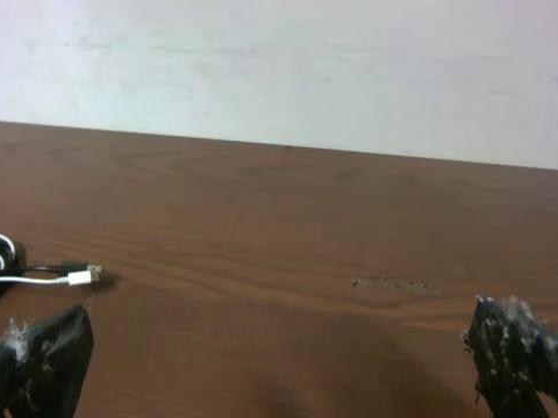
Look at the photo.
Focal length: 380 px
what depth is the point at column 121, row 368 at
(in cm)
Around 26.8 centimetres
What distance is the point at column 169, row 157 from the camera at? (in cm)
Around 56.9 centimetres
How far do you reckon the point at column 495, row 170 is from the point at column 13, row 182? (in cm)
Around 67.7 centimetres
